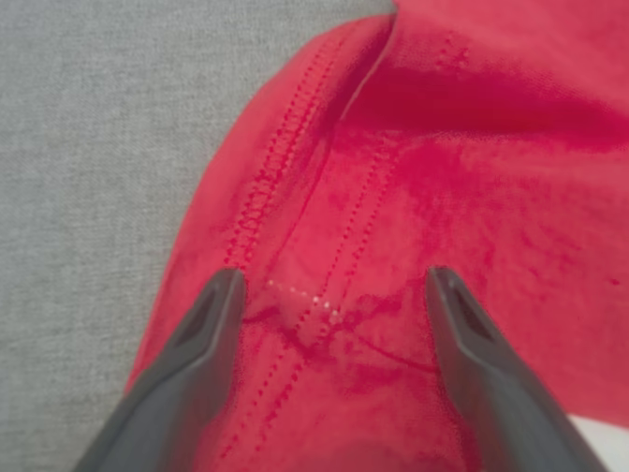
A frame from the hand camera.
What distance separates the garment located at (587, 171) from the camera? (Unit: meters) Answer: 0.106 m
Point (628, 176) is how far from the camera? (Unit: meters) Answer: 0.105 m
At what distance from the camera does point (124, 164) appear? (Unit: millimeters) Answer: 127 mm
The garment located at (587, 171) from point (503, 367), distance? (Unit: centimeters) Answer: 6.0 cm
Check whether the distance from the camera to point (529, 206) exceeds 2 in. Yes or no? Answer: yes
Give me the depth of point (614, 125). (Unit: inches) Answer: 4.3 in
